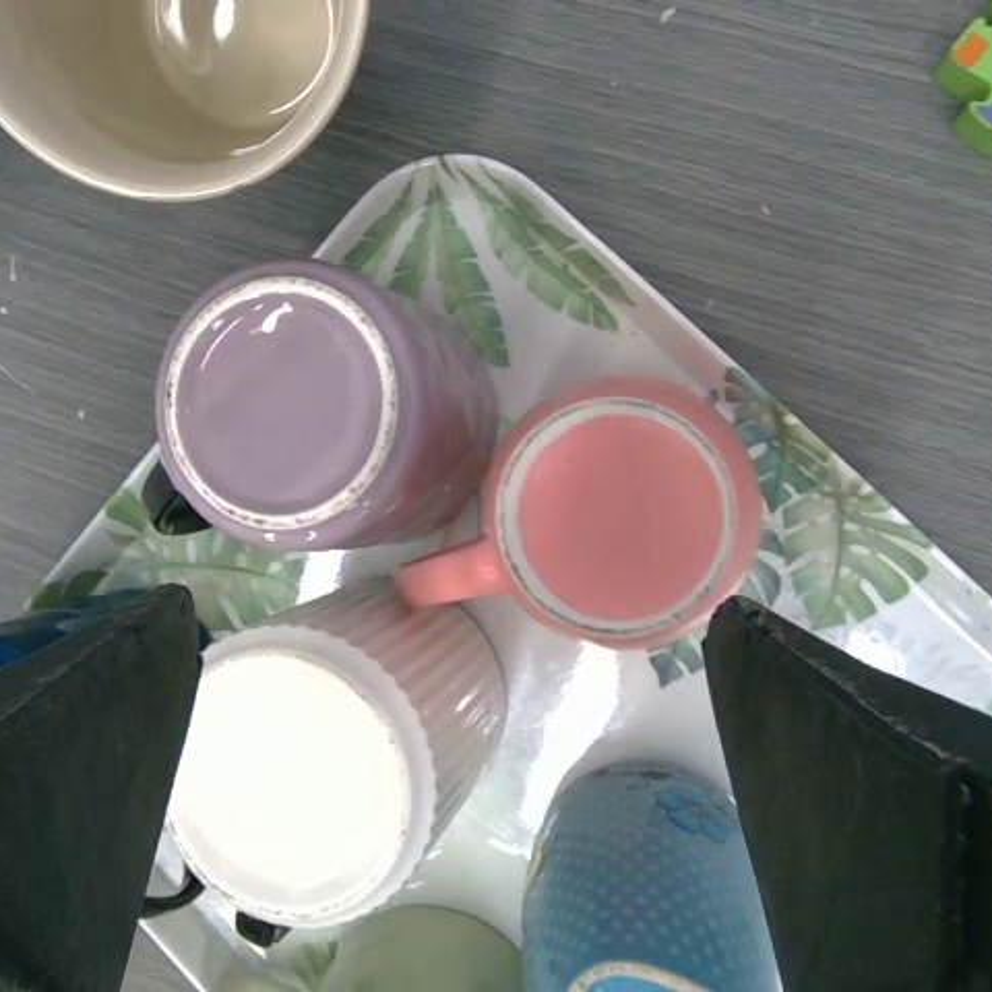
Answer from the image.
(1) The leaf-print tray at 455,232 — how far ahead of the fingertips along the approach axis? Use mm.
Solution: 200 millimetres
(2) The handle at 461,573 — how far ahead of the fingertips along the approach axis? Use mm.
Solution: 57 millimetres
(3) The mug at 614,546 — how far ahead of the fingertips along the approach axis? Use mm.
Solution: 46 millimetres
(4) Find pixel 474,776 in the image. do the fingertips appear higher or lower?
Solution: higher
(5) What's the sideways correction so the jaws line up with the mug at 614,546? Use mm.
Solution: right: 38 millimetres
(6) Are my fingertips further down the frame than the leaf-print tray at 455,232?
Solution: yes
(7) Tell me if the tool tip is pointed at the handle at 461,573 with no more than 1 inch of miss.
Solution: no
